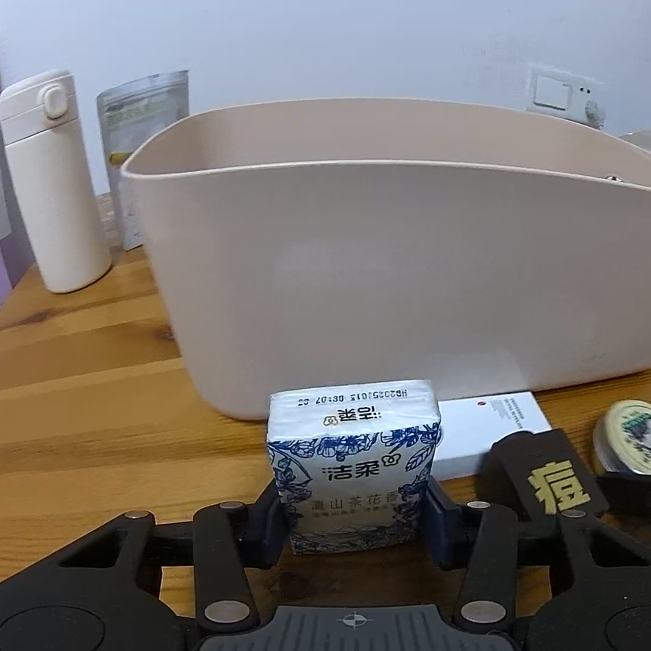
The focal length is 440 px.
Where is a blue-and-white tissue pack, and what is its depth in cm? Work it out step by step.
Pixel: (355, 472)
Endpoints: (273, 474), (433, 461)
Size in pixels = √((433 − 273)² + (474 − 461)²) = 161 px
Real size ≈ 4.4 cm
Distance from the camera = focal length × real size ÷ size in pixels = 440 × 4.4 ÷ 161 = 12.0 cm
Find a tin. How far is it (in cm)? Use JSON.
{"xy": [643, 440], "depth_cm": 16.0}
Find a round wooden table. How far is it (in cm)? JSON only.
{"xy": [67, 408], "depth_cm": 20.6}
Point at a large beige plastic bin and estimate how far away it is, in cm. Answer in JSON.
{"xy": [416, 280], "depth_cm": 14.3}
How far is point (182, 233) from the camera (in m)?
0.122
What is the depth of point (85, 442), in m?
0.188
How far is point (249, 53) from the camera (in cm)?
43.8
